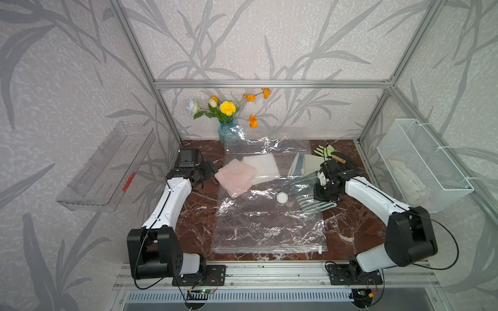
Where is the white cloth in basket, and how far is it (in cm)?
(415, 191), 75.1 cm
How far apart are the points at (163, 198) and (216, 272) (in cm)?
43.0
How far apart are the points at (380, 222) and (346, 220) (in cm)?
15.7
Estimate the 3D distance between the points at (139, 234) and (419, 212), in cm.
64.3
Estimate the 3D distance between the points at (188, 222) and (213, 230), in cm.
13.4
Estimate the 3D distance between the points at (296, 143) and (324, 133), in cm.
26.9
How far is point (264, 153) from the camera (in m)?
1.110
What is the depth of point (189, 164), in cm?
65.6
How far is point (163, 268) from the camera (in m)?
0.422
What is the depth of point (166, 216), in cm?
45.9
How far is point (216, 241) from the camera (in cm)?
83.2
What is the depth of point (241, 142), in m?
1.087
